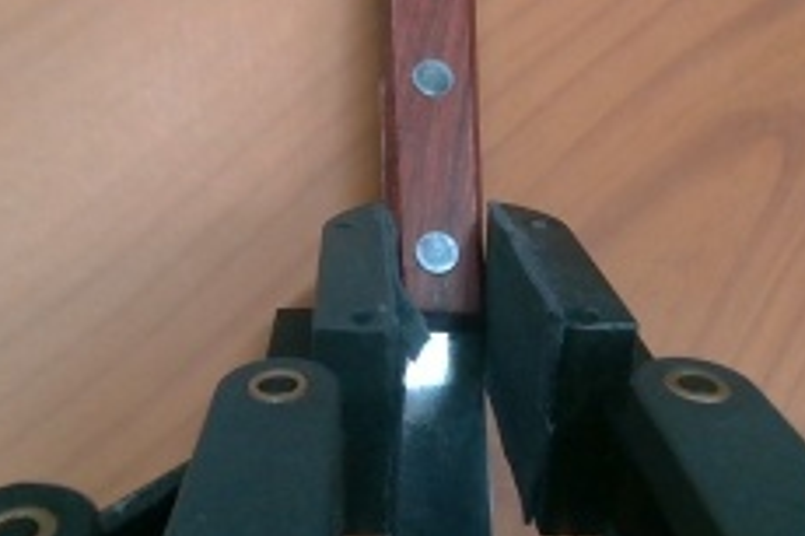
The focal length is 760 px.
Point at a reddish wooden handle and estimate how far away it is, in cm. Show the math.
Pixel: (428, 141)
Endpoints: (386, 78), (473, 75)
Size in the image = √((473 − 386)² + (78 − 75)²) = 87 px
True size ≈ 1.2 cm
Distance = focal length × true size ÷ size in the image = 760 × 1.2 ÷ 87 = 10.5 cm
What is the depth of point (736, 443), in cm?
6.4
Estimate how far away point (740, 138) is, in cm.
15.5
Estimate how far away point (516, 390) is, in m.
0.085
